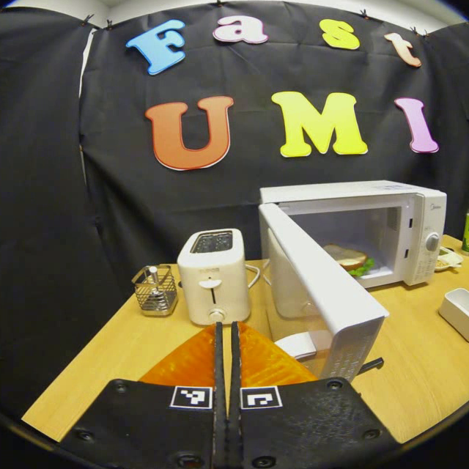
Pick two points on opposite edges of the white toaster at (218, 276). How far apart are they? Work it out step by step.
Real size ~ 10.8 cm
Edges: (181, 280), (245, 274)
Size in the image = sqrt((245 - 181)**2 + (280 - 274)**2) = 64 px
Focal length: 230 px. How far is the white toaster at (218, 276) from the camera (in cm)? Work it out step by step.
Distance = focal length * real size / size in the image = 230 * 10.8 / 64 = 38.8 cm
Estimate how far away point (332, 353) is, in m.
0.093
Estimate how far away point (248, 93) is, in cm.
68.9
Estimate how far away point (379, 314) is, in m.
0.087
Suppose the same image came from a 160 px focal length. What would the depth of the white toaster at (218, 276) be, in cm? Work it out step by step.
Distance = focal length * real size / size in the image = 160 * 10.8 / 64 = 27.0 cm
